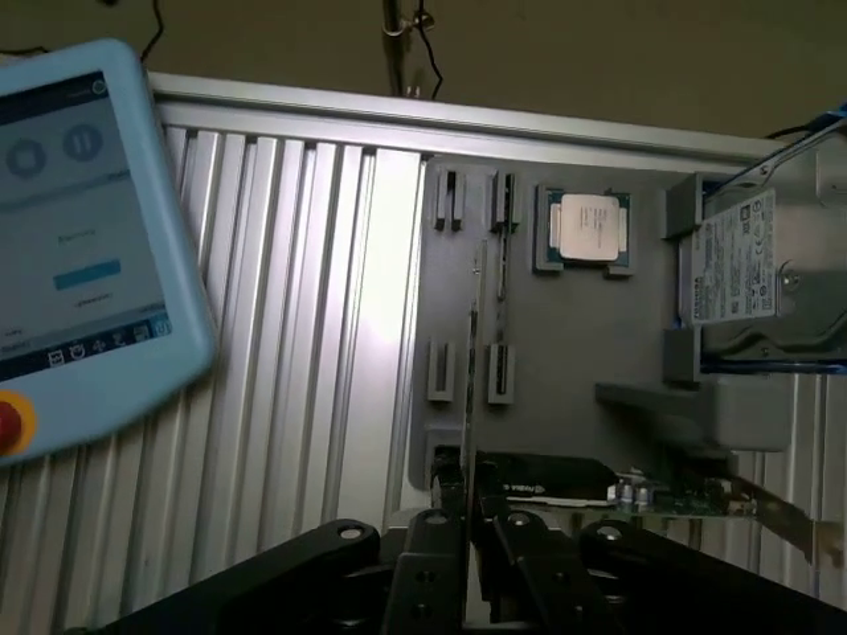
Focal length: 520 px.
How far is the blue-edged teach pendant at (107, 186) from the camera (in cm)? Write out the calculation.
True span ~ 22.9 cm
Opposite edges: (107, 39), (107, 433)
Apparent span = 433 - 39 = 394 px
Distance = focal length * true span / apparent span = 520 * 22.9 / 394 = 30.2 cm
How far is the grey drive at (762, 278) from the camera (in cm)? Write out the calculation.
True span ~ 10.0 cm
Opposite edges: (762, 162), (762, 361)
Apparent span = 361 - 162 = 199 px
Distance = focal length * true span / apparent span = 520 * 10.0 / 199 = 26.1 cm
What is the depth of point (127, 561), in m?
0.320
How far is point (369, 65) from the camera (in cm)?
124.6
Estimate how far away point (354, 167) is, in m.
0.347
